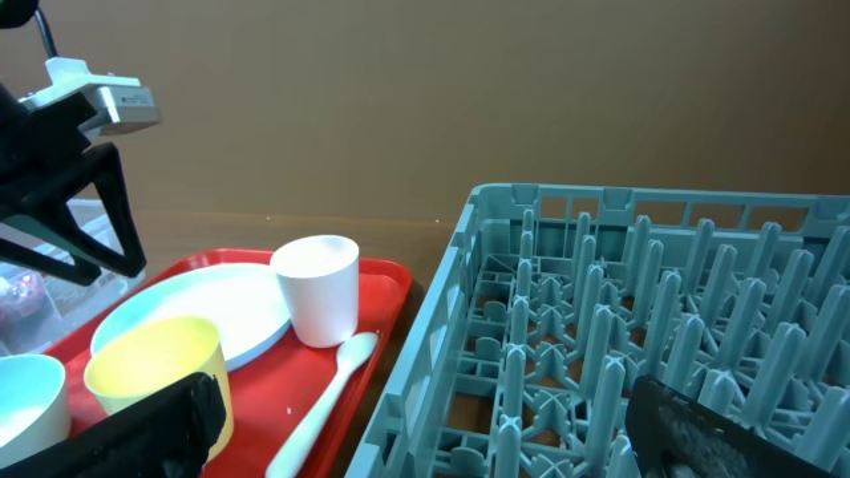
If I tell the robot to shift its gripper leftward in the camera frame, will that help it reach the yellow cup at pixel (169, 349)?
yes

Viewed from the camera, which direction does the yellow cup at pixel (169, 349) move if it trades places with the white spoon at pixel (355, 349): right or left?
right

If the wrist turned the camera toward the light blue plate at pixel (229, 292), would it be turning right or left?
left

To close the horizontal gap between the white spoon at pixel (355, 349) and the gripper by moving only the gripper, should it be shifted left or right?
left

